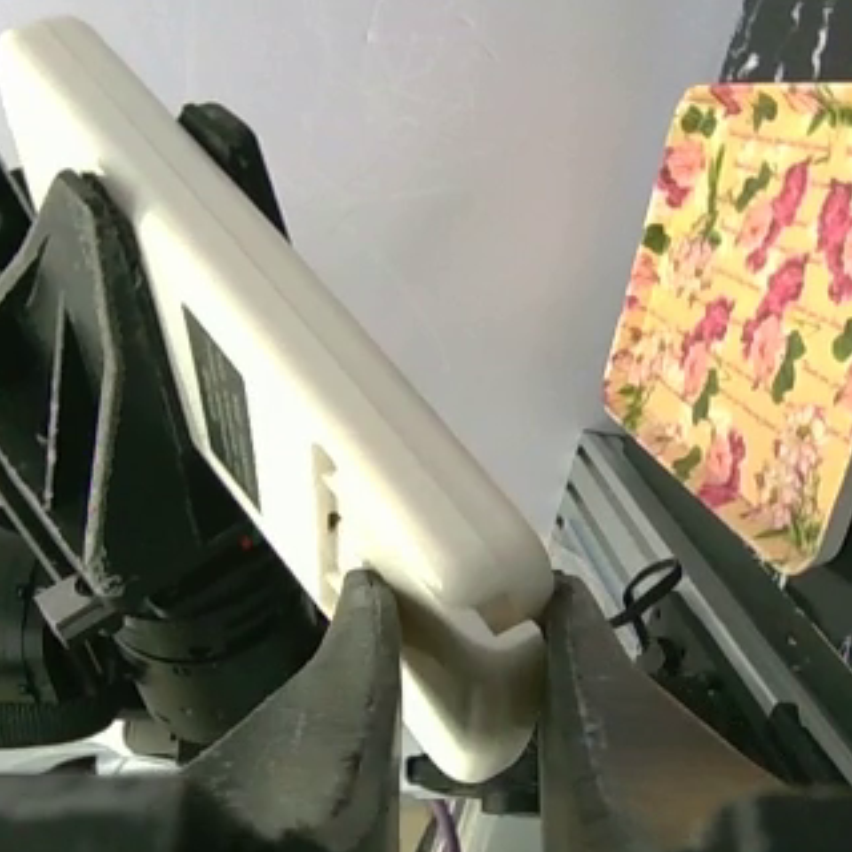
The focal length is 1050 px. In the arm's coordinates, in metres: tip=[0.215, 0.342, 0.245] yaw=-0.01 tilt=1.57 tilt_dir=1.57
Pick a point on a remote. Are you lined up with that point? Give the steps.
Remote: pixel (235, 363)
Spot straight below the gripper: (485, 602)
Offset right in the picture ≈ 0.014 m, after correcting for the viewing angle (in raw pixels, the point is left of the landing spot)
Offset up in the picture ≈ 0.023 m
Picture right, in the arm's axes = (cos(yaw), sin(yaw)) = (cos(-0.01), sin(-0.01)) = (1.000, -0.010)
Picture up, in the arm's axes = (-sin(yaw), cos(yaw)) = (0.010, 1.000)
Move = offset right × picture right + offset up × picture up = 0.014 × (1.000, -0.010) + 0.023 × (0.010, 1.000) = (0.014, 0.023) m
New position = tip + move = (0.215, 0.342) + (0.014, 0.023) = (0.229, 0.365) m
Distance to move = √(0.014² + 0.023²) = 0.027 m
Lined up (within 0.02 m)? 0.027 ≥ 0.02, so no
